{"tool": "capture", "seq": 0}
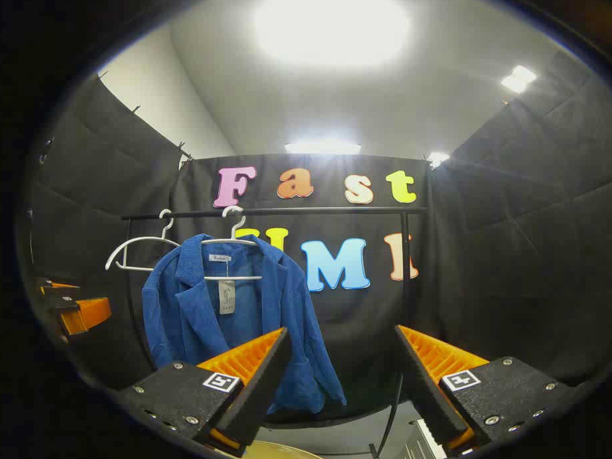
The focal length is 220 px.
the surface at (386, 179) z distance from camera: 1.26 m
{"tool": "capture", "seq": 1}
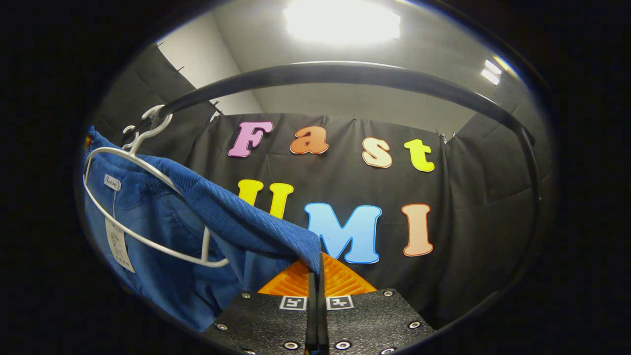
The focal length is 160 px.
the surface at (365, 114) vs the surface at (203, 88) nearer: The surface at (203, 88)
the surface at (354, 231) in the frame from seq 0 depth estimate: 1.13 m
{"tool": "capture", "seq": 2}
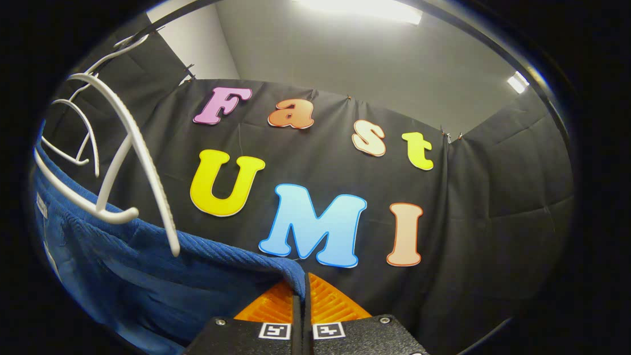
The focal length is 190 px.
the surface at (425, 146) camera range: 0.88 m
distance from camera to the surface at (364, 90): 2.01 m
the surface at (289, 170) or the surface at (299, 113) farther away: The surface at (299, 113)
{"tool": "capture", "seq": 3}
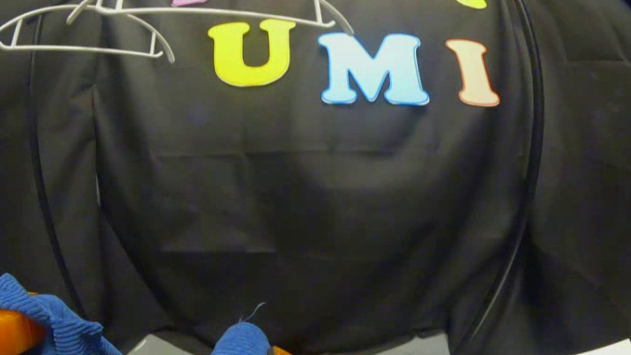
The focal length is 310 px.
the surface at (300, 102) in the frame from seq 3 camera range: 0.93 m
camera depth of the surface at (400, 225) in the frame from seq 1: 0.63 m
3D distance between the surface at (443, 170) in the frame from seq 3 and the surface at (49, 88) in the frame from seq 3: 1.36 m
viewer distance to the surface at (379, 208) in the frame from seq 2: 0.68 m
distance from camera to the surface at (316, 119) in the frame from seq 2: 0.83 m
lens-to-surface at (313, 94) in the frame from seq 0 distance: 1.82 m
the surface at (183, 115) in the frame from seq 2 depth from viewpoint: 0.73 m
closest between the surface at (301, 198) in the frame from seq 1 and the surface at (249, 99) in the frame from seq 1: The surface at (301, 198) in the frame from seq 1
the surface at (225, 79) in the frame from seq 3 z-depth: 0.92 m
